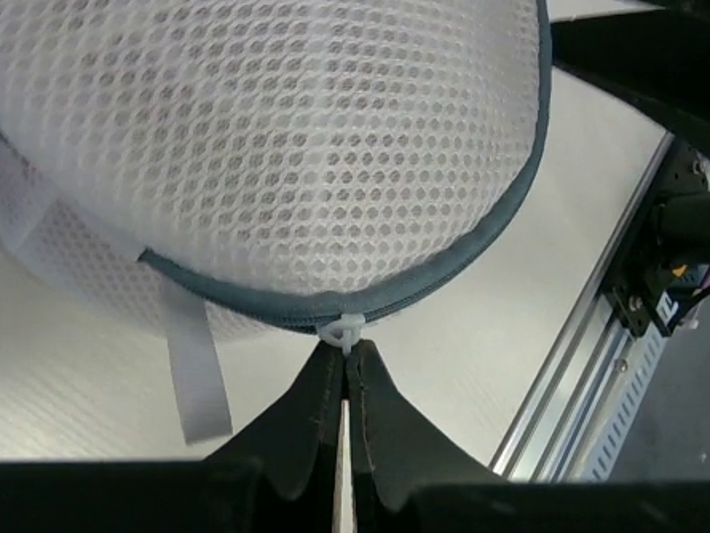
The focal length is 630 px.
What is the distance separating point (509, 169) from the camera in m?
0.157

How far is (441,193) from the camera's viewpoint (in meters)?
0.147

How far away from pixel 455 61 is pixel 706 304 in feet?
1.935

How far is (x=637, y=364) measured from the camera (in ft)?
1.757

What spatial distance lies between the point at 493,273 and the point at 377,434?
1.119 feet

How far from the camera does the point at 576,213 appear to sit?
48.1 cm

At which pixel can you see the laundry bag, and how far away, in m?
(238, 101), 0.132 m

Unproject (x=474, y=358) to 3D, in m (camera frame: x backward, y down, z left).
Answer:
(-0.404, 0.059, -0.077)

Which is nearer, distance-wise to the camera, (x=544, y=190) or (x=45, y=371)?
(x=45, y=371)

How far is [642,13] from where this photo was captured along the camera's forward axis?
0.226 meters

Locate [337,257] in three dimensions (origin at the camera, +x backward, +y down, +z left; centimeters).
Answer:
(-13.4, -0.2, 0.4)

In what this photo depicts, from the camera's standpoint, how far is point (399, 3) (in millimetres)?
148

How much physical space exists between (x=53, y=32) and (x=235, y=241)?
57 mm

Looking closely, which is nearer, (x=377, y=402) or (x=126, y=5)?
(x=377, y=402)

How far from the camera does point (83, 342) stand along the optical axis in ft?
0.809

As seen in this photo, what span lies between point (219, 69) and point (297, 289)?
1.94 inches

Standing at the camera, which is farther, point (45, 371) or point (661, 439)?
point (661, 439)

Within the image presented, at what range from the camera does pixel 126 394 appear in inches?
10.14
